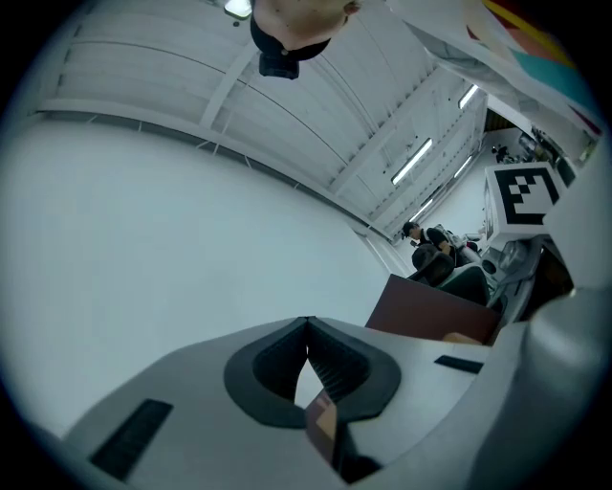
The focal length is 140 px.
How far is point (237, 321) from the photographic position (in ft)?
1.441

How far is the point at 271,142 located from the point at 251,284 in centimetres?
167.5

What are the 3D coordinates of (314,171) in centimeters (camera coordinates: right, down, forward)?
(13.4, -115.7, 211.5)

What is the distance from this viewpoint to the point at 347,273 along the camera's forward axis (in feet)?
3.899

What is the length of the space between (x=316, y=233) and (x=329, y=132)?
1492mm

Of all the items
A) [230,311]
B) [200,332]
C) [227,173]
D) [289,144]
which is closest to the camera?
[200,332]

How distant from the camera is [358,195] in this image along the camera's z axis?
3082 millimetres

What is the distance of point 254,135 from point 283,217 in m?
1.079

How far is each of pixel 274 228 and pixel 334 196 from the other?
1.866 metres

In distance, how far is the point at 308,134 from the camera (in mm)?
1593

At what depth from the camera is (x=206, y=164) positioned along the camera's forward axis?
1.010 meters

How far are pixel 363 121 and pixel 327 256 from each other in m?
2.138

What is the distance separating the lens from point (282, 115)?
50.31 inches

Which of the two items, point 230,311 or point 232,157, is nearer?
point 230,311

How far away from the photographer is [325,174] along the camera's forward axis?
225.5 cm

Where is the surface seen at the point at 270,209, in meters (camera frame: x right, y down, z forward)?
(-0.290, -0.299, 1.144)

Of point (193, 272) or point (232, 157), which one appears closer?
point (193, 272)

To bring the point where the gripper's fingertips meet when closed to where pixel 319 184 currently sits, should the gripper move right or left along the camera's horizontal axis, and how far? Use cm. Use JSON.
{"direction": "right", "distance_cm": 23.9}

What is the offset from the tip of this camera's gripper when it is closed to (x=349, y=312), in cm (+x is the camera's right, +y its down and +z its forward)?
(26.8, 36.7, 73.1)

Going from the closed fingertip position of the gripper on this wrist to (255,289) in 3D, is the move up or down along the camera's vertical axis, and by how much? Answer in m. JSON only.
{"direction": "down", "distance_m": 0.131}

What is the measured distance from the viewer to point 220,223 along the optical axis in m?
0.696

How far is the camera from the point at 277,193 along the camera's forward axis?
1.489 m

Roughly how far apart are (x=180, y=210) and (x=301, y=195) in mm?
1605

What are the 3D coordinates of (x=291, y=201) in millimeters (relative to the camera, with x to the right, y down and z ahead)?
(-159, -489, 1552)

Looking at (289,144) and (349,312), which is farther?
(289,144)

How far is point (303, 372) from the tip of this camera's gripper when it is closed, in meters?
0.516

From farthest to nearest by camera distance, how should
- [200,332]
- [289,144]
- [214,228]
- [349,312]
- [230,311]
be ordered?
[289,144] > [349,312] > [214,228] > [230,311] > [200,332]
